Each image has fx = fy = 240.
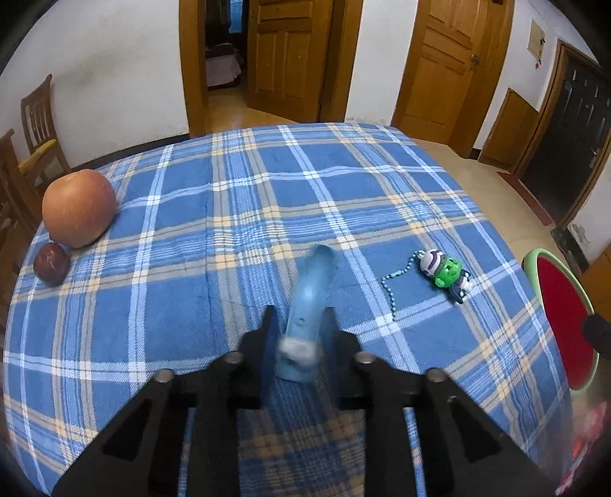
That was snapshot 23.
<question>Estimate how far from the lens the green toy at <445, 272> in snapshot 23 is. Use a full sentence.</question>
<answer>As far as I can tell, the green toy at <445, 272> in snapshot 23 is 13.9 centimeters from the camera.</answer>
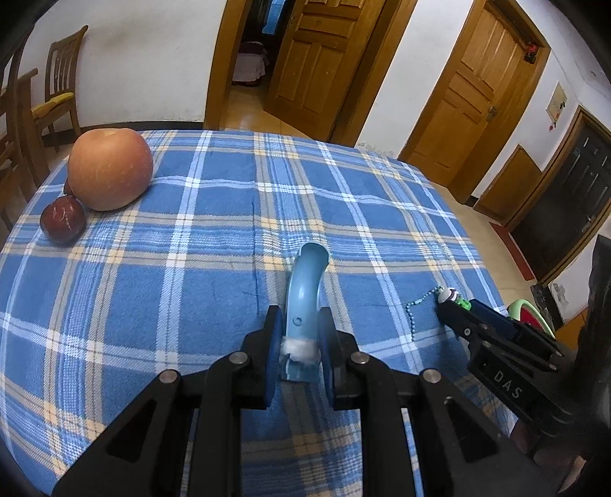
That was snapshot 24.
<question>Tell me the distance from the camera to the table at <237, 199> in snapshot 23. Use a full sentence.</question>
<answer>The table at <237, 199> in snapshot 23 sits 18.7 centimeters from the camera.</answer>
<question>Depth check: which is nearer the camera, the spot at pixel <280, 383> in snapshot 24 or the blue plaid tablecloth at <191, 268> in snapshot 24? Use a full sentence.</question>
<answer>From the camera's viewpoint, the closer of the spot at pixel <280, 383> in snapshot 24 and the blue plaid tablecloth at <191, 268> in snapshot 24 is the spot at pixel <280, 383> in snapshot 24.</answer>
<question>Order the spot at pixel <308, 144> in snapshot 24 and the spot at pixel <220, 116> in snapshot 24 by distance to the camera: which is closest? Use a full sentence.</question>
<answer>When the spot at pixel <308, 144> in snapshot 24 and the spot at pixel <220, 116> in snapshot 24 are compared by distance to the camera, the closer is the spot at pixel <308, 144> in snapshot 24.</answer>
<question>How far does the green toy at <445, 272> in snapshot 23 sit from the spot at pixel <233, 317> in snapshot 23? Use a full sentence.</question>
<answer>Taking depth into account, the spot at pixel <233, 317> in snapshot 23 and the green toy at <445, 272> in snapshot 23 are 13.9 centimeters apart.</answer>
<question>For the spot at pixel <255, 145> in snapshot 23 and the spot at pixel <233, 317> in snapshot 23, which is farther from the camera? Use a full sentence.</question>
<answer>When the spot at pixel <255, 145> in snapshot 23 and the spot at pixel <233, 317> in snapshot 23 are compared by camera distance, the farther is the spot at pixel <255, 145> in snapshot 23.</answer>
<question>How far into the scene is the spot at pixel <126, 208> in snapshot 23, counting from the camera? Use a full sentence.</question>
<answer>The spot at pixel <126, 208> in snapshot 23 appears at a camera distance of 17.4 centimeters.</answer>
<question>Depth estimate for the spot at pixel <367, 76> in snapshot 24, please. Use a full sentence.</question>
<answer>The distance between the lens and the spot at pixel <367, 76> in snapshot 24 is 107.6 centimeters.</answer>
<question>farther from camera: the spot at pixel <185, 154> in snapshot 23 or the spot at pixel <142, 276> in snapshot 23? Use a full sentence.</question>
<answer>Of the spot at pixel <185, 154> in snapshot 23 and the spot at pixel <142, 276> in snapshot 23, the one farther from the camera is the spot at pixel <185, 154> in snapshot 23.</answer>
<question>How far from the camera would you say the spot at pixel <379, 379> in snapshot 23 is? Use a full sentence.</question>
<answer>Relative to the camera, the spot at pixel <379, 379> in snapshot 23 sits at a depth of 6.6 centimeters.</answer>
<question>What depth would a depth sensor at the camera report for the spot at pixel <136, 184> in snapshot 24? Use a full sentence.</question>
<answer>The camera is separated from the spot at pixel <136, 184> in snapshot 24 by 14.1 centimeters.</answer>
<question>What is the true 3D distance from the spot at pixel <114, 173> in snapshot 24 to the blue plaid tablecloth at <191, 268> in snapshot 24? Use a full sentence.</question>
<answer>The segment joining the spot at pixel <114, 173> in snapshot 24 and the blue plaid tablecloth at <191, 268> in snapshot 24 has a length of 9.1 centimeters.</answer>
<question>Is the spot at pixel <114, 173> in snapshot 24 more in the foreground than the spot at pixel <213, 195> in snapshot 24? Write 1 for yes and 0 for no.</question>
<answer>1</answer>
